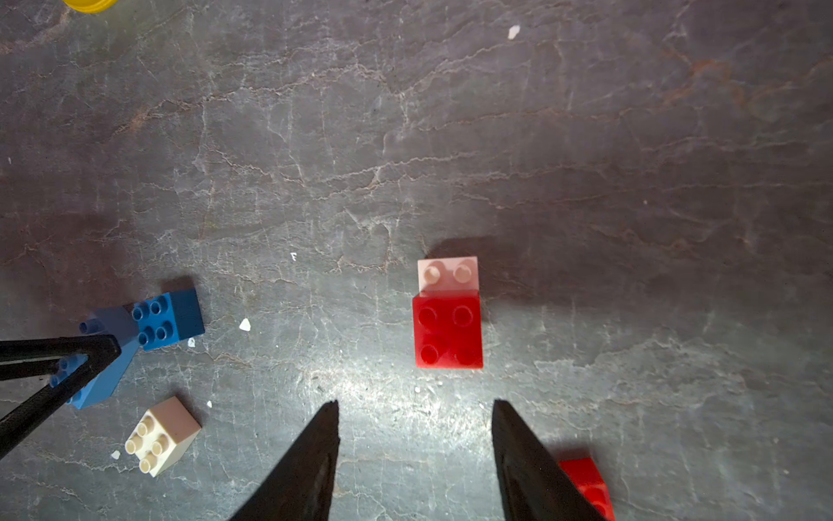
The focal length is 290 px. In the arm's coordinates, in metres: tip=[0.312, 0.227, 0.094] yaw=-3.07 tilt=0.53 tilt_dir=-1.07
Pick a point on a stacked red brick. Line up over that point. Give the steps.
Stacked red brick: pixel (447, 331)
Where the gripper would land: (434, 373)
Offset right in the image ≈ 0.006 m
Offset up in the image ≈ 0.020 m
Image right, in the arm's axes = (cos(yaw), sin(yaw)) = (cos(-3.07), sin(-3.07)) = (-0.997, -0.072)
Image up, in the arm's axes = (-sin(yaw), cos(yaw)) = (0.072, -0.997)
Move = offset right · image right + offset up · image up = 0.006 · (-0.997, -0.072) + 0.020 · (0.072, -0.997) = (-0.005, -0.020) m
New position = tip + move = (0.312, 0.227) + (-0.005, -0.020) = (0.307, 0.207) m
Distance to move = √((-0.005)² + (-0.020)²) = 0.021 m
Already lined up (within 0.02 m)? 0.021 ≥ 0.02, so no
